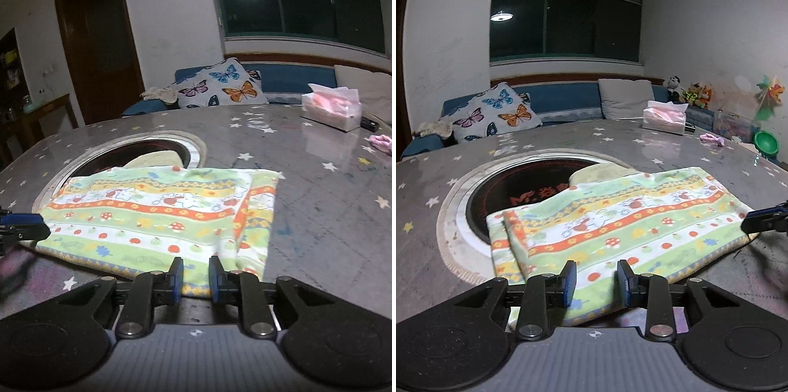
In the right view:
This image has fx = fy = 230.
What is the depth value of the folded cloth at [625, 223], in centimetres? Digits only.
21.1
i need the depth for point [708, 357]
(Unit: centimetres) Digits only.
3.9
So how far away from us is point [769, 82] in this picture, in centimetres? Digits only.
129.6
Estimate depth: point [632, 67]. (Unit: centimetres) Digits only.
263.1
